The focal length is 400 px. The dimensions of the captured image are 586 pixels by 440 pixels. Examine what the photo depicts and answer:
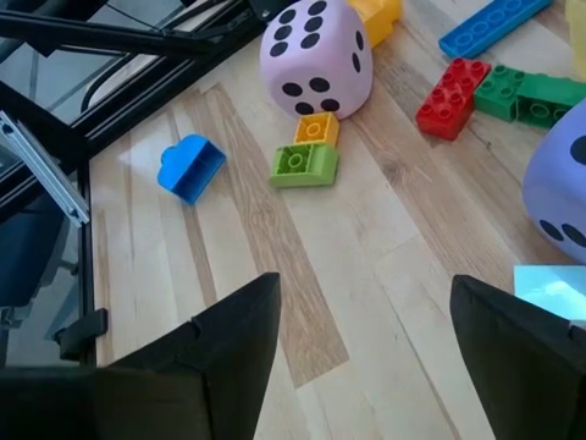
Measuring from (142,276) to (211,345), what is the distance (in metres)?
0.372

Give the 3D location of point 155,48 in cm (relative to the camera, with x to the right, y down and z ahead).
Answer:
(-15.8, -19.9, 47.8)

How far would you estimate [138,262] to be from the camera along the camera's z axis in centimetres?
42.2

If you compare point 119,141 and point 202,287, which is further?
point 119,141

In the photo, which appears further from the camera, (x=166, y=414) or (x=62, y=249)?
(x=62, y=249)

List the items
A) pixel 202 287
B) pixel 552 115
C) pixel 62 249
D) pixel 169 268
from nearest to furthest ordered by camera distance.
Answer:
pixel 552 115 < pixel 202 287 < pixel 169 268 < pixel 62 249

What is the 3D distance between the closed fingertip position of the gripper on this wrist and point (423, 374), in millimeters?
169

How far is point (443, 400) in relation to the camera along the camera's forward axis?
23.2 cm

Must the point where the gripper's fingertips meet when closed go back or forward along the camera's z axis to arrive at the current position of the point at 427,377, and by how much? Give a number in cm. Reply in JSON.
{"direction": "forward", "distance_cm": 13.5}

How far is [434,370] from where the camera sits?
0.242m

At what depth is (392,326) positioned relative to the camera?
0.267m

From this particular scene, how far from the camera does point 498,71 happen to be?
290 mm

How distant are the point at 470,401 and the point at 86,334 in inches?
13.78

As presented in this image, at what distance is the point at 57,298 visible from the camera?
1.784 m

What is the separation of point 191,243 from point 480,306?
0.343 m

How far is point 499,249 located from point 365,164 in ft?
0.431

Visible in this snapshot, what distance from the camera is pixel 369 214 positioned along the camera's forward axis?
0.314m

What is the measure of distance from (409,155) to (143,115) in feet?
1.222

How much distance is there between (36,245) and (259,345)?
1301 mm

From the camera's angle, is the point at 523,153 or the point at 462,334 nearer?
the point at 462,334

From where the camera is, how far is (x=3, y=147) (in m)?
1.429

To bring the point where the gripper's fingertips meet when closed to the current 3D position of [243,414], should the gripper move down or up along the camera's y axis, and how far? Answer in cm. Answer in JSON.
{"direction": "down", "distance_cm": 1.9}

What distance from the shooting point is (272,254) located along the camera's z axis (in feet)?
1.128

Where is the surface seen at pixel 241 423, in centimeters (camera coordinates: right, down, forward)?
(-1.0, 3.9, 7.6)

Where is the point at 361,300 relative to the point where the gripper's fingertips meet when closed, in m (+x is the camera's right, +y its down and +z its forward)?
(0.030, 0.039, 0.179)

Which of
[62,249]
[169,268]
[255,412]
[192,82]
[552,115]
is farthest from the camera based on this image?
[62,249]

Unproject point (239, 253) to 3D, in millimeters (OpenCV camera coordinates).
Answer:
(-46, 30, 362)
